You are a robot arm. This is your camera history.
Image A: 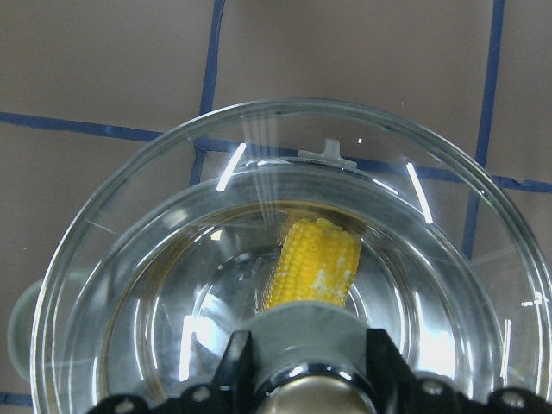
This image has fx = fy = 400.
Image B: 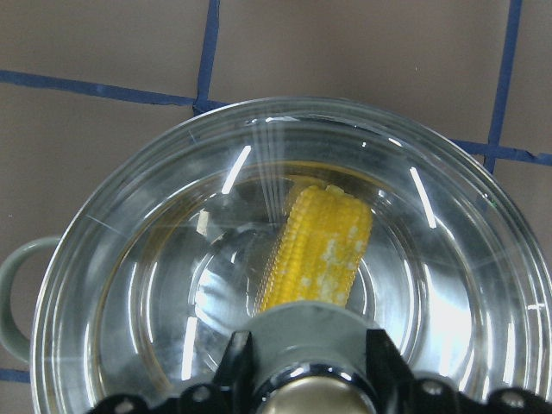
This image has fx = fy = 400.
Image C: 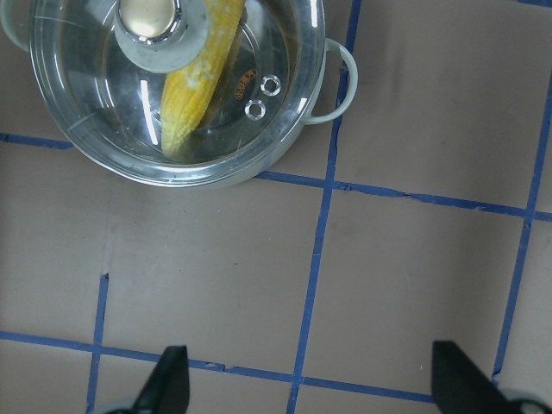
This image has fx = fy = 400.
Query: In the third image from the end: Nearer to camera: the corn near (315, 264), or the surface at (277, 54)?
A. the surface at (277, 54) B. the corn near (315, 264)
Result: B
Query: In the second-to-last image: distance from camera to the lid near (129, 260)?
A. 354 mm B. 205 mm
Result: B
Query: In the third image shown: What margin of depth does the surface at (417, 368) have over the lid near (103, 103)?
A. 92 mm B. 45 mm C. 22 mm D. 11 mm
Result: A
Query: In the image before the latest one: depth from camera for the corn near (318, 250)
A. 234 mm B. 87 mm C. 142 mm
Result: A
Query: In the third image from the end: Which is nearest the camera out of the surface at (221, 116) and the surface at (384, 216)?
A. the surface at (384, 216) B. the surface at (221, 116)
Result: B
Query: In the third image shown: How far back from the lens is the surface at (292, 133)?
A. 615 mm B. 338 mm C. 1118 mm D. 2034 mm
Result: B
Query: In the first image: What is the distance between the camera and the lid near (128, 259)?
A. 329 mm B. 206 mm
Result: B
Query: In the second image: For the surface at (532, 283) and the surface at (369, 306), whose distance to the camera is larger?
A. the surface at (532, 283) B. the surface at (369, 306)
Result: B
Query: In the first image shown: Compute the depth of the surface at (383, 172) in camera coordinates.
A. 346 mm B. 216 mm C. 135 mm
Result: A
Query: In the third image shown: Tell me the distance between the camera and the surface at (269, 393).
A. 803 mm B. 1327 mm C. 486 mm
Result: C
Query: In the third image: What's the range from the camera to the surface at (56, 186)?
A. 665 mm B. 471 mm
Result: B
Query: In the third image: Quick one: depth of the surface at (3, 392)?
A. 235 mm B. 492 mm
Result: B
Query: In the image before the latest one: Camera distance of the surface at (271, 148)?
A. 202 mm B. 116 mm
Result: A
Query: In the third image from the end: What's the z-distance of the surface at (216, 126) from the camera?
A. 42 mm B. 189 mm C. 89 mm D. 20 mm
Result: B
